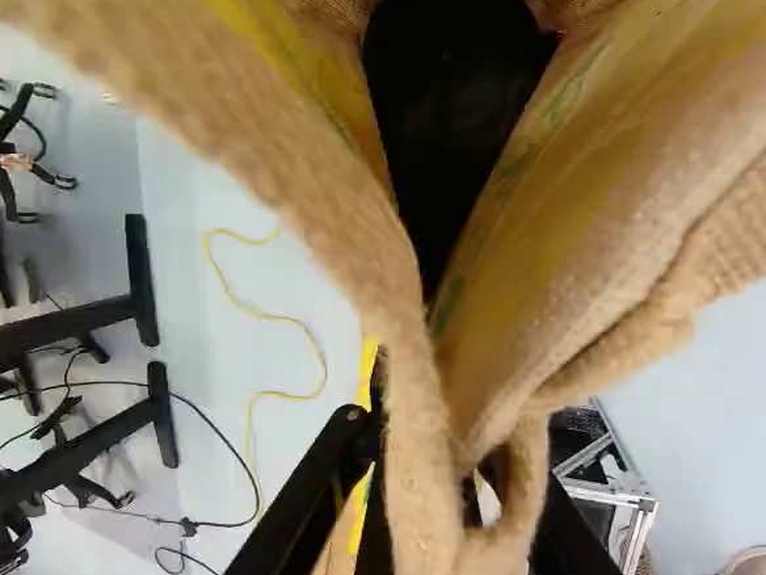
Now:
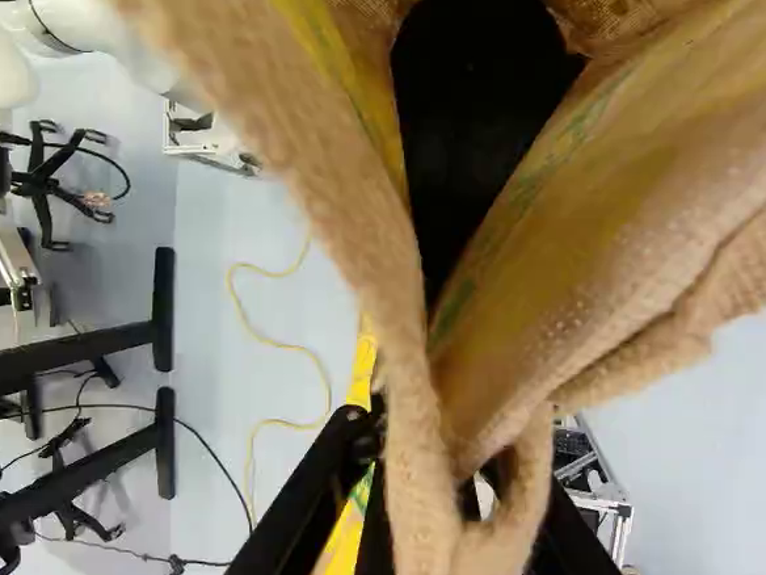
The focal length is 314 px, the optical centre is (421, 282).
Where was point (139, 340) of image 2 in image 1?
[122, 315]
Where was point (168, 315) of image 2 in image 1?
[147, 287]
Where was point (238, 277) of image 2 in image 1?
[215, 245]
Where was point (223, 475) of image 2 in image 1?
[224, 445]
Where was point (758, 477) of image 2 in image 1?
out of view
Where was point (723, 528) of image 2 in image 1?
[731, 492]
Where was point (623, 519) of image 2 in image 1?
[644, 513]
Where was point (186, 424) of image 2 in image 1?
[182, 398]
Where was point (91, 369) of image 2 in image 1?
[78, 345]
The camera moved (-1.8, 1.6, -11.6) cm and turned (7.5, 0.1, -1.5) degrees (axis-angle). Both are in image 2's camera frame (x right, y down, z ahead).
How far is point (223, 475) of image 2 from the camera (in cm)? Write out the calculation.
Match in image 1: (224, 445)
Lens distortion: small
Corrected for the turn = (224, 445) rotated by (-7.5, -0.1, 1.5) degrees = (202, 496)
Disparity in x = 202 - 223 = -21 px
Pixels from centre = 202 - 421 = -219 px
Depth = (focal length * move right - pixels from centre * move ahead) / disparity = (314 * (-1.8) - (-219) * (-11.6)) / (-21) = (-565.2 - 2540.4) / (-21) = -3105.6 / (-21) = 147.9 cm
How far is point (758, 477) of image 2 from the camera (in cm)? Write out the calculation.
Match in image 1: out of view, so can't triangulate
Estimated depth ~ 99.1 cm
